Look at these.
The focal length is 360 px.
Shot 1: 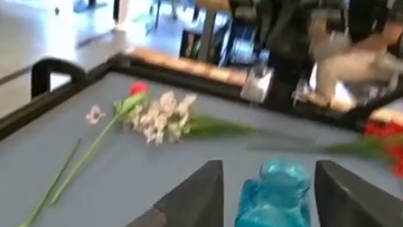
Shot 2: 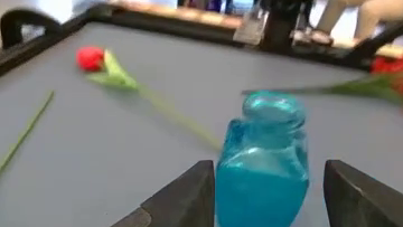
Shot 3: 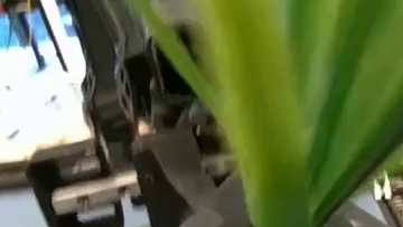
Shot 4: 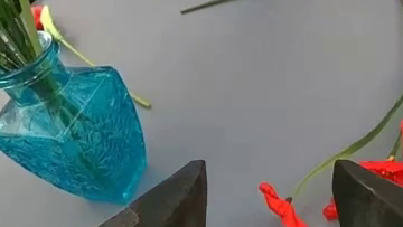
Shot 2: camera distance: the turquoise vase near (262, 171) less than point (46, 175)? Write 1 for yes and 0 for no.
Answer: 1
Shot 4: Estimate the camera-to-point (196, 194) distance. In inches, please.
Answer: 3.5 inches
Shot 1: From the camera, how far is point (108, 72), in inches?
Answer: 30.8 inches
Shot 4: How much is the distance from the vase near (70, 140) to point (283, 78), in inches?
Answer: 7.6 inches
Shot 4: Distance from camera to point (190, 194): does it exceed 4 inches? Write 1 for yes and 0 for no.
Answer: 0
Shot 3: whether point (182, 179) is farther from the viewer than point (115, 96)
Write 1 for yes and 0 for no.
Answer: 0
